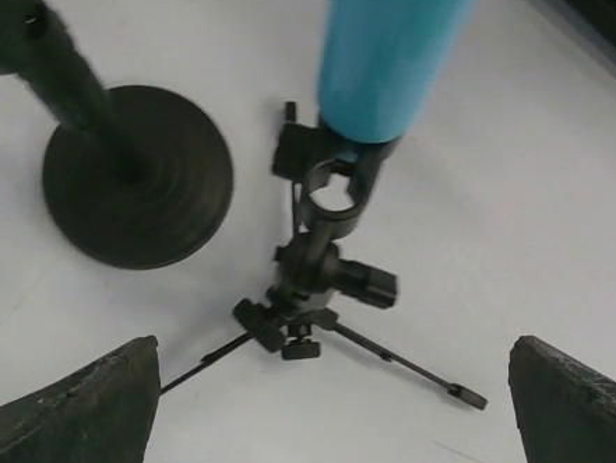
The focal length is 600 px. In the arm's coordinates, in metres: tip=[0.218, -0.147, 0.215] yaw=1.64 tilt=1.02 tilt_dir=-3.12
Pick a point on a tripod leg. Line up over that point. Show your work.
Tripod leg: at (328, 322)
Going straight down, the gripper lands at: (311, 353)
Offset right in the picture ≈ 0.009 m
Offset up in the picture ≈ 0.016 m
Picture right, in the arm's axes = (cos(yaw), sin(yaw)) = (cos(1.64), sin(1.64)) = (-0.069, 0.998)
Picture up, in the arm's axes = (-sin(yaw), cos(yaw)) = (-0.998, -0.069)
Move = offset right × picture right + offset up × picture up = 0.009 × (-0.069, 0.998) + 0.016 × (-0.998, -0.069) = (-0.017, 0.008) m
Target = tip + move = (0.218, -0.147) + (-0.017, 0.008) = (0.201, -0.139) m
Length of the move = √((-0.017)² + 0.008²) = 0.019 m
Lined up before the move (within 0.02 m)? 0.019 < 0.02, so yes
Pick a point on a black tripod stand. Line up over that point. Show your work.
Black tripod stand: at (303, 150)
Going straight down, the gripper lands at: (311, 353)
Offset right in the picture ≈ -0.007 m
Offset up in the picture ≈ 0.058 m
Picture right, in the arm's axes = (cos(yaw), sin(yaw)) = (cos(1.64), sin(1.64)) = (-0.069, 0.998)
Picture up, in the arm's axes = (-sin(yaw), cos(yaw)) = (-0.998, -0.069)
Move = offset right × picture right + offset up × picture up = -0.007 × (-0.069, 0.998) + 0.058 × (-0.998, -0.069) = (-0.057, -0.011) m
Target = tip + move = (0.218, -0.147) + (-0.057, -0.011) = (0.161, -0.158) m
Length of the move = √((-0.057)² + (-0.011)²) = 0.058 m
Lined up before the move (within 0.02 m)? 0.058 ≥ 0.02, so no
